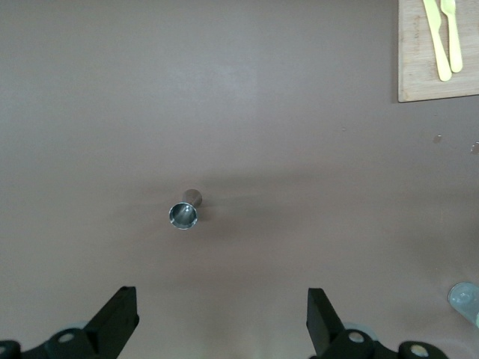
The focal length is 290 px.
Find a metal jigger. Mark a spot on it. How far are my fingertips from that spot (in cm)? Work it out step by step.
Where the fingertips would meet: pixel (223, 292), depth ~ 16.4 cm
Metal jigger: pixel (183, 216), depth ~ 50.5 cm
Forward = object depth - fingertip depth = 50.5 - 16.4 = 34.1 cm
Right of the fingertips ~ -9.1 cm
Down from the fingertips ~ -0.3 cm
Distance = sqrt(forward**2 + right**2 + down**2) = sqrt(34.1**2 + (-9.1)**2 + (-0.3)**2) = 35.3 cm
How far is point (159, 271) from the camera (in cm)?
63.6
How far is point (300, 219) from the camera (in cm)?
62.4
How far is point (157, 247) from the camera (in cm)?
62.4
